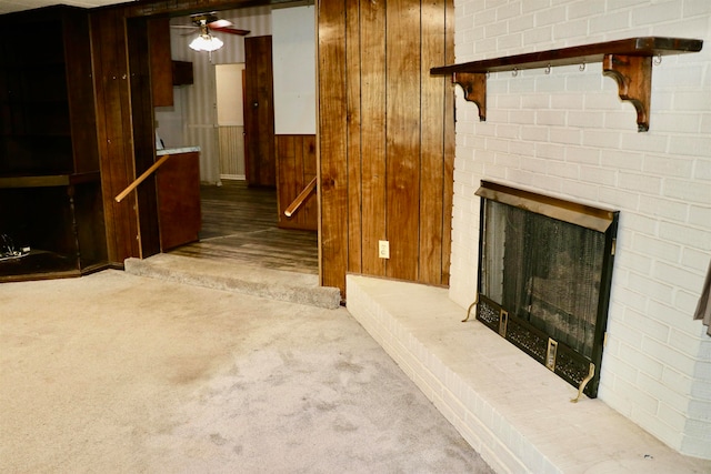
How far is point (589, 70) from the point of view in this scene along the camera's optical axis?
2275 millimetres

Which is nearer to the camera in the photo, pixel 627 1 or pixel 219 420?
pixel 627 1

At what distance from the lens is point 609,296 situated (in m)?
2.21

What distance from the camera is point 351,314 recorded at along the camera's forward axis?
4008mm

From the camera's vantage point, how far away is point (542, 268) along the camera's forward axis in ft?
8.67

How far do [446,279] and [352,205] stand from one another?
2.60 feet

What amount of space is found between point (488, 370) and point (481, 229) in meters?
0.82

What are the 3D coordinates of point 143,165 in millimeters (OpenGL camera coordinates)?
(-1802, 606, -5059)

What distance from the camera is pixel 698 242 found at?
184cm

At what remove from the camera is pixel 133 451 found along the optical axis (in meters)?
2.41

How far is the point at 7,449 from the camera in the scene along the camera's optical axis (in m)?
2.43

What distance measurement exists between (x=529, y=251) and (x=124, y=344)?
2378 millimetres

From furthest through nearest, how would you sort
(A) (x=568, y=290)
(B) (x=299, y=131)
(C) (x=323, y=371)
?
(B) (x=299, y=131) → (C) (x=323, y=371) → (A) (x=568, y=290)

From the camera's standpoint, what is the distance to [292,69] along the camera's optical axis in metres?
5.89

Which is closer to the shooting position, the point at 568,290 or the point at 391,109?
the point at 568,290

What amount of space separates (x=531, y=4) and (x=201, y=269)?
3186 millimetres

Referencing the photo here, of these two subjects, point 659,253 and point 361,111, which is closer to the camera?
point 659,253

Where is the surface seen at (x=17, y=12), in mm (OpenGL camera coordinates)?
(-2859, 1897, -5020)

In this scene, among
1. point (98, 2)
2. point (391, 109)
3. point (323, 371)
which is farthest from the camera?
point (98, 2)

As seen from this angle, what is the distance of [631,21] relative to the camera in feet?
6.72

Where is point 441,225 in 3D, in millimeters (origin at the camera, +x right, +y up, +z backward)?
(535, 69, -3693)

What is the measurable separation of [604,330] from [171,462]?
1744mm

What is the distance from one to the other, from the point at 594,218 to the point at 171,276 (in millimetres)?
3538
